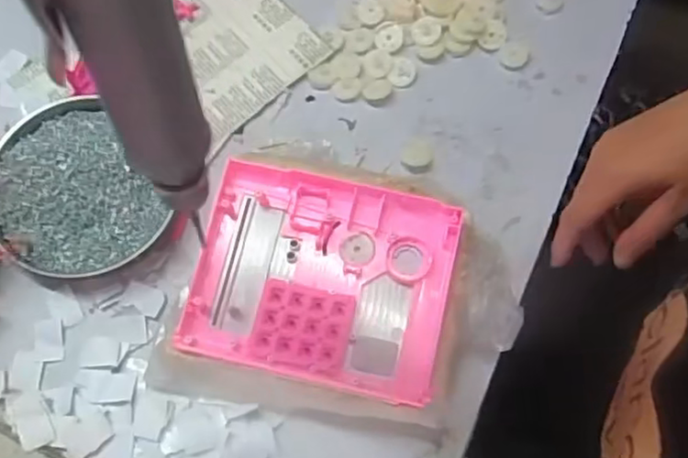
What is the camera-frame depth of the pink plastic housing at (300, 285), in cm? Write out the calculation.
Edge pixels: (197, 259), (446, 316)
True size parallel to the image plane ~ 16.7 cm
Apparent size = sqrt((446 - 197)**2 + (316 - 259)**2) = 255 px
Focal length ~ 640 px
Depth = focal length * true size / apparent size = 640 * 16.7 / 255 = 41.9 cm
